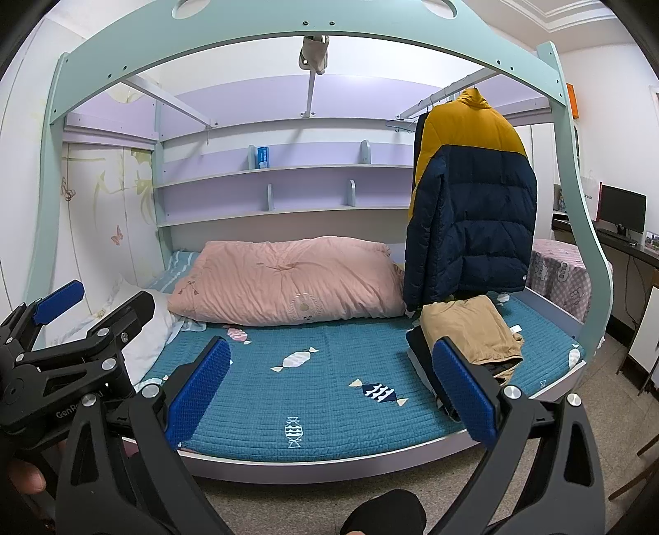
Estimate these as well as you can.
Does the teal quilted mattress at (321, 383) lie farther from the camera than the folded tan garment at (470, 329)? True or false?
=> True.
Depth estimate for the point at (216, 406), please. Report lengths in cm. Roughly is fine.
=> From the viewpoint of this photo, the point at (216, 406) is 54 centimetres away.
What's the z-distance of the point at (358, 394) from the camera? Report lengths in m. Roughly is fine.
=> The camera is separated from the point at (358, 394) by 0.60 metres.
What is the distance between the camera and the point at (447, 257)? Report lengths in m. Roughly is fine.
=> The point at (447, 257) has a depth from the camera of 0.75 metres.
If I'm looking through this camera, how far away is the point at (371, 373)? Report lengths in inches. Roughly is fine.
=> From the viewpoint of this photo, the point at (371, 373) is 27 inches away.
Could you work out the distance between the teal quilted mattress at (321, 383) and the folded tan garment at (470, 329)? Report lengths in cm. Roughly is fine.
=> The distance separating the teal quilted mattress at (321, 383) and the folded tan garment at (470, 329) is roughly 41 centimetres.
